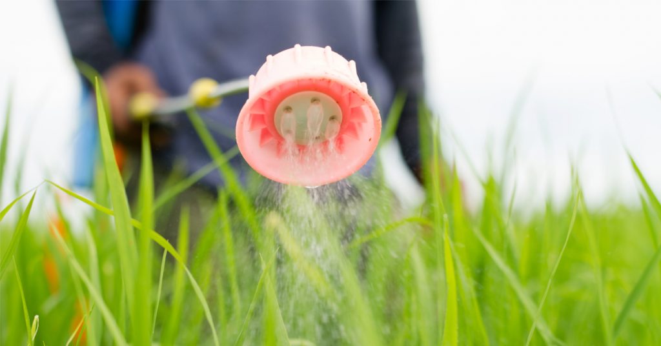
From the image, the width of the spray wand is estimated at 6.7 cm.
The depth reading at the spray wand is 46.7 cm.
